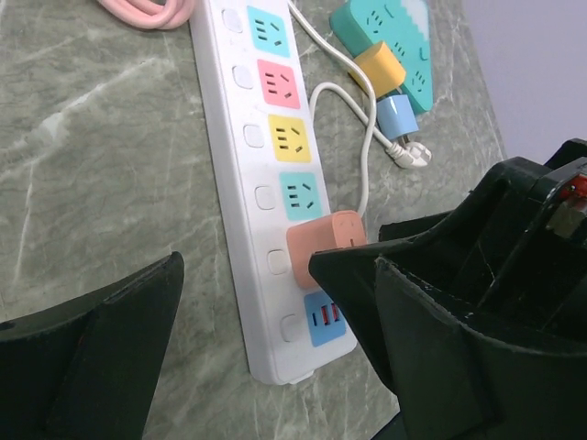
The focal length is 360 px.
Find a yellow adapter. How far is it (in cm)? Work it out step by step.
Position in the image: (379, 65)
Edge pixels: (369, 48), (394, 89)
Size in the image = √((394 − 369)² + (89 − 48)²) = 48 px
Physical size ≈ 4.8 cm
Depth = focal length × physical size / size in the image = 360 × 4.8 / 48 = 36.0 cm
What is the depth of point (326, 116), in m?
0.338
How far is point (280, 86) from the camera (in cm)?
26.1
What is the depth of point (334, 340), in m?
0.244
